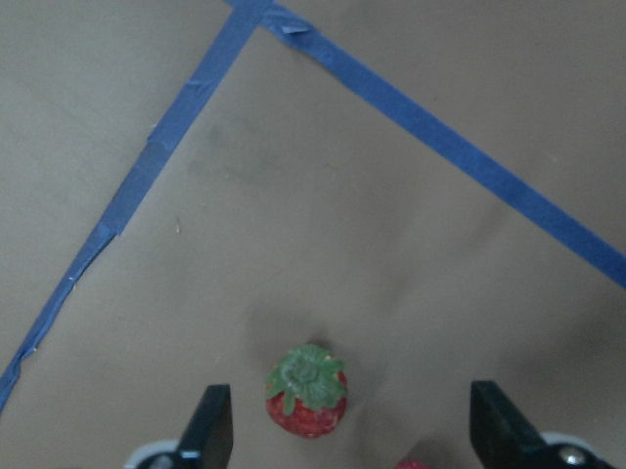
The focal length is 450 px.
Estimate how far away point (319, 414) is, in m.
0.159
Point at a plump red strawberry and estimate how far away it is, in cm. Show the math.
Pixel: (307, 385)
Opposite edges: (306, 344), (306, 437)
Apparent span = 437 - 344 = 93 px
True span ≈ 3.3 cm
Distance from the camera = focal length × true span / apparent span = 450 × 3.3 / 93 = 16.0 cm
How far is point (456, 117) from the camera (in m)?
0.166
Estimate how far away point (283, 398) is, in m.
0.161
